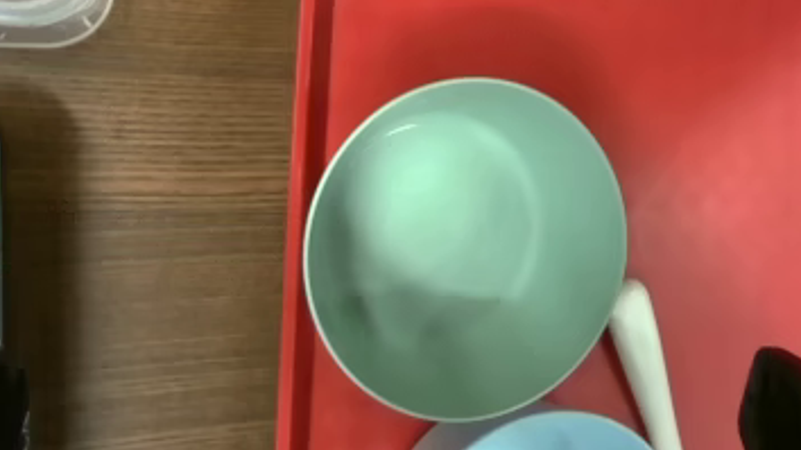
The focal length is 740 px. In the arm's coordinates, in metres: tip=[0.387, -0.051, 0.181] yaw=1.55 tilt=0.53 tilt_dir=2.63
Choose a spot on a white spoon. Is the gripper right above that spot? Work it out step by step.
White spoon: pixel (634, 326)
Where the gripper would land: (256, 214)
Gap right in the image ≈ 0.159 m
Gap up in the image ≈ -0.050 m
Image right, in the arm's axes = (cos(yaw), sin(yaw)) = (cos(1.55), sin(1.55)) = (0.021, 1.000)
Image up, in the arm's axes = (-sin(yaw), cos(yaw)) = (-1.000, 0.021)
Move = gap right × image right + gap up × image up = 0.159 × (0.021, 1.000) + (-0.050) × (-1.000, 0.021) = (0.053, 0.158) m
Goal = tip + move = (0.387, -0.051) + (0.053, 0.158) = (0.440, 0.107) m
Length of the move = √(0.053² + 0.158²) = 0.167 m
Lined up (within 0.02 m)? 0.167 ≥ 0.02, so no
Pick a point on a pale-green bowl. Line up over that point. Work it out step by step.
Pale-green bowl: pixel (464, 258)
Where the gripper would land: (256, 214)
Gap right in the image ≈ 0.082 m
Gap up in the image ≈ -0.019 m
Image right, in the arm's axes = (cos(yaw), sin(yaw)) = (cos(1.55), sin(1.55)) = (0.021, 1.000)
Image up, in the arm's axes = (-sin(yaw), cos(yaw)) = (-1.000, 0.021)
Move = gap right × image right + gap up × image up = 0.082 × (0.021, 1.000) + (-0.019) × (-1.000, 0.021) = (0.021, 0.082) m
Goal = tip + move = (0.387, -0.051) + (0.021, 0.082) = (0.408, 0.031) m
Length of the move = √(0.021² + 0.082²) = 0.085 m
Lined up before the move (within 0.02 m)? 0.085 ≥ 0.02, so no
